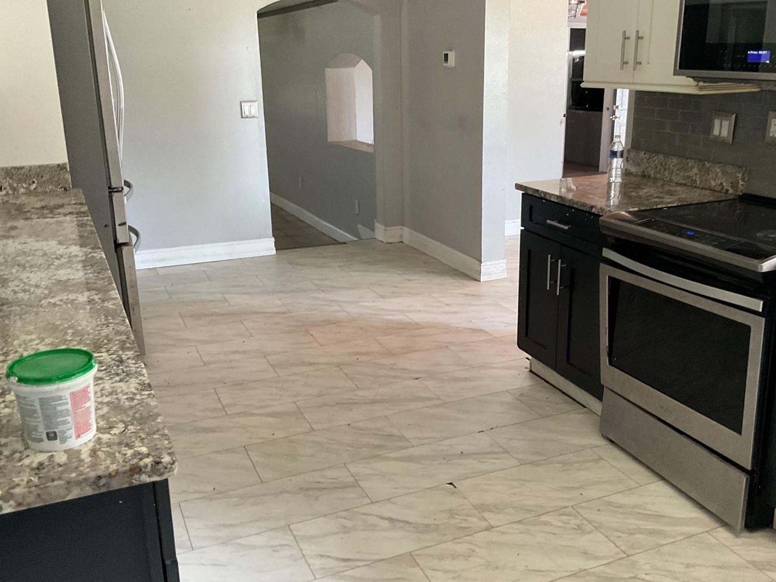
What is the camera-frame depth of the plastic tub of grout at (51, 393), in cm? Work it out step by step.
Edges: (51, 349), (51, 452)
True size across the line of sight ≈ 16.9 cm
Size in the image = 452 - 349 = 103 px
Focal length ≈ 790 px
Distance from the camera = focal length · true size / size in the image = 790 · 16.9 / 103 = 129.6 cm
